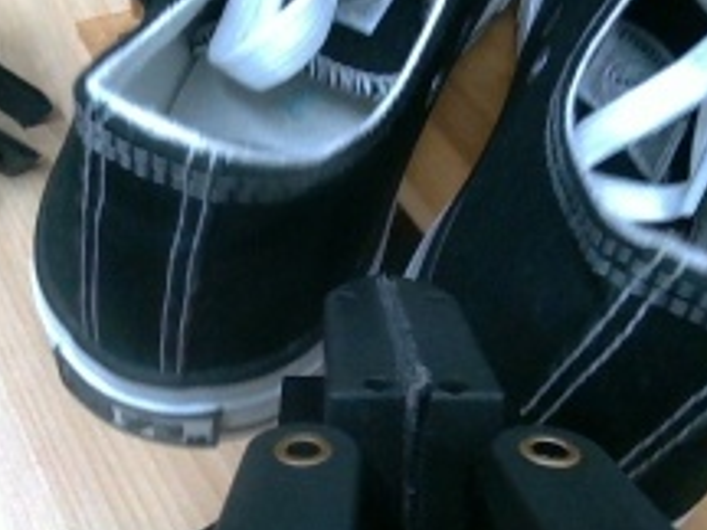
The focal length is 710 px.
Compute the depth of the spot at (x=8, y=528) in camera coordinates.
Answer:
It's about 11.8 in away.
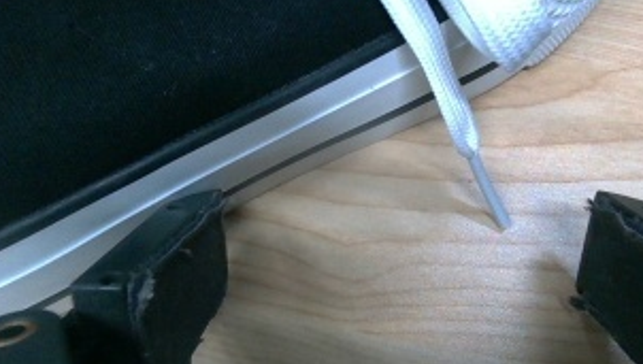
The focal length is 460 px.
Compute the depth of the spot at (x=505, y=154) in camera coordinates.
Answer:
It's about 4.6 in away.
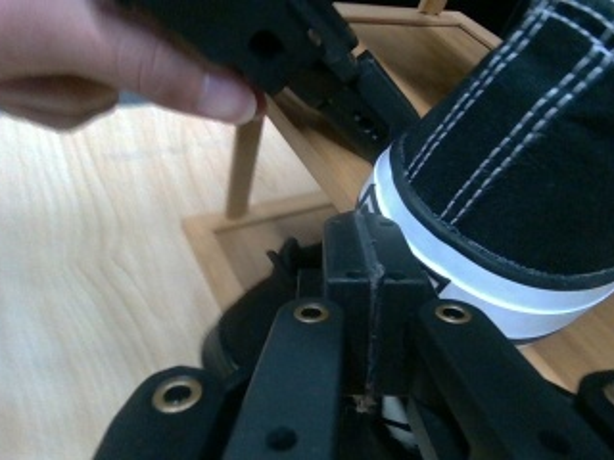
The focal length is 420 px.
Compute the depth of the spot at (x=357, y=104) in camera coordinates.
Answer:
It's about 5.7 in away.
